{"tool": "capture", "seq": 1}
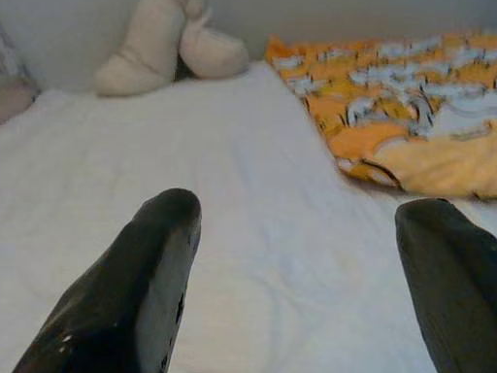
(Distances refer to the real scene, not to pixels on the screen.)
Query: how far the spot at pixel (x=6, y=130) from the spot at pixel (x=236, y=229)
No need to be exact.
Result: Approx. 83 centimetres.
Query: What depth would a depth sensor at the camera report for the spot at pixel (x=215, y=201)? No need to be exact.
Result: Approx. 56 centimetres.
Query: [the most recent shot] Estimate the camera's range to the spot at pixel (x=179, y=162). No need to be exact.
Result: Approx. 69 centimetres.
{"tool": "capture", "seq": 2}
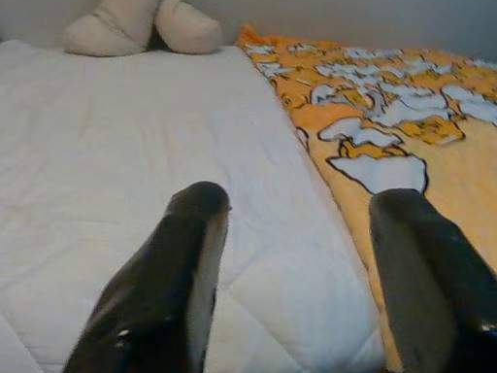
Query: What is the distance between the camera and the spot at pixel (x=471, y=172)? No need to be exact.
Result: Approx. 51 centimetres.
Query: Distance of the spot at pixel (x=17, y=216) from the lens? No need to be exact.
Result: Approx. 45 centimetres.
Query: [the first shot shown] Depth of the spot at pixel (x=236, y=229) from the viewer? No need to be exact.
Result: Approx. 49 centimetres.
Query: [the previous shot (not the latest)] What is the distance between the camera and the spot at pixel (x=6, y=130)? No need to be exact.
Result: Approx. 103 centimetres.
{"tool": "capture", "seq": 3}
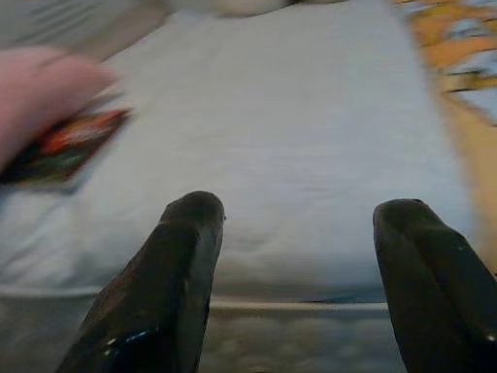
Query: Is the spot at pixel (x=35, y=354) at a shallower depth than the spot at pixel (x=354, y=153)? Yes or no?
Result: No.
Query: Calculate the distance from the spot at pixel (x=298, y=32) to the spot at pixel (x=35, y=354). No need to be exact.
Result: Approx. 83 centimetres.
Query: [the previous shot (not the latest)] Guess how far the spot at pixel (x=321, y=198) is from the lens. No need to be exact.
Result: Approx. 48 centimetres.
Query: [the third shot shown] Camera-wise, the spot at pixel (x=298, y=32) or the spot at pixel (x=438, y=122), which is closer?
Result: The spot at pixel (x=438, y=122).
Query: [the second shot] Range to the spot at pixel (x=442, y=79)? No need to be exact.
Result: Approx. 97 centimetres.
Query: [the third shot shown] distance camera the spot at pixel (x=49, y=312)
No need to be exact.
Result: Approx. 50 centimetres.
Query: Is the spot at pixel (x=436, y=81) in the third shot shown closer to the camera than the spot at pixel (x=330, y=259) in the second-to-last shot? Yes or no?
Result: No.
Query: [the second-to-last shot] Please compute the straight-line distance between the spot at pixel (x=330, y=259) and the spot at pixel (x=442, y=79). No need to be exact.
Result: Approx. 79 centimetres.
